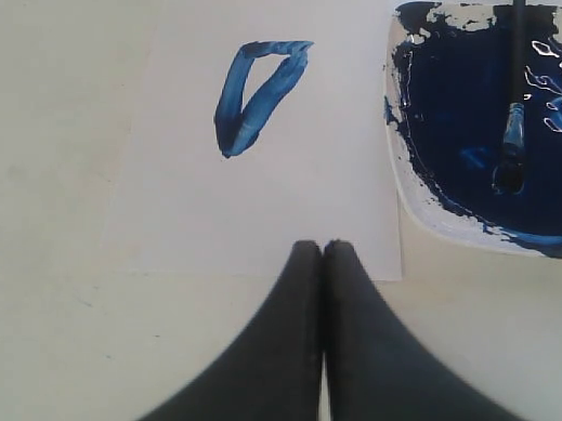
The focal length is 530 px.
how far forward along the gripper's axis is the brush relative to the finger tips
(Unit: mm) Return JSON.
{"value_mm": 260}
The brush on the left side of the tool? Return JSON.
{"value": false}
